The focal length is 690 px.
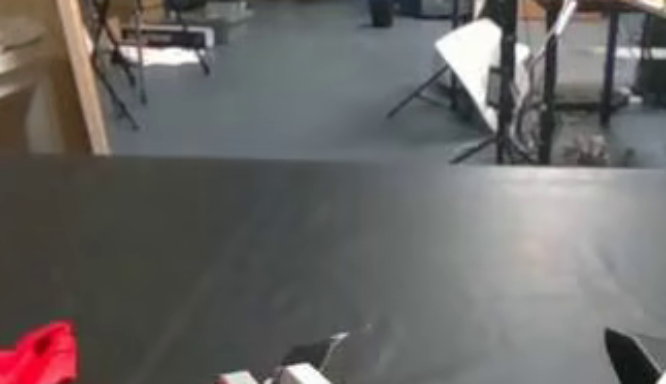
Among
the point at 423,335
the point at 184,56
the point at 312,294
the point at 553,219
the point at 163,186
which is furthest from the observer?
the point at 184,56

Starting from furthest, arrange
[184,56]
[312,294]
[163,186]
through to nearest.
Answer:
[184,56], [163,186], [312,294]

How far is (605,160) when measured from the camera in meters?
2.62

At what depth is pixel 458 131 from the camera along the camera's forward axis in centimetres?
314.8

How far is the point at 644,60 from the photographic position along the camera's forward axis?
3.45 metres

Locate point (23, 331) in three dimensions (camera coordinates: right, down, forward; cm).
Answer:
(-16.8, 7.7, 41.4)

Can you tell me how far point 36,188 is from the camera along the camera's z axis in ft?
2.01

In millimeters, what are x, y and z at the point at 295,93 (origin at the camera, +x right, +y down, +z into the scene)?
(-187, -542, 3866)

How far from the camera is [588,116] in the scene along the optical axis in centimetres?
321.3

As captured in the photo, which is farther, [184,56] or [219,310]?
[184,56]

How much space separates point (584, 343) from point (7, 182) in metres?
0.49

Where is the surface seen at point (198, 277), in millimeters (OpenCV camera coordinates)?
(-82, 54, 454)

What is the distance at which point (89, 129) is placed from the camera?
1162 mm

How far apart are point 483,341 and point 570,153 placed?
2.46m

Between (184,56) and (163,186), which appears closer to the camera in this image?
(163,186)

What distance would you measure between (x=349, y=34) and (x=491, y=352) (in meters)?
5.25

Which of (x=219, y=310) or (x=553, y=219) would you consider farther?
(x=553, y=219)

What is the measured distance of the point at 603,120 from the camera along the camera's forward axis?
3.13 metres

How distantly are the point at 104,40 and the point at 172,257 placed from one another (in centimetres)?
442.7

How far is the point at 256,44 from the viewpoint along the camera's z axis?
203.95 inches

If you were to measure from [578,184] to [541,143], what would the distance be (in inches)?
66.84

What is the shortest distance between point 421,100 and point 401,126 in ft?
1.52

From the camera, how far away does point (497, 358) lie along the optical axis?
35.2 cm
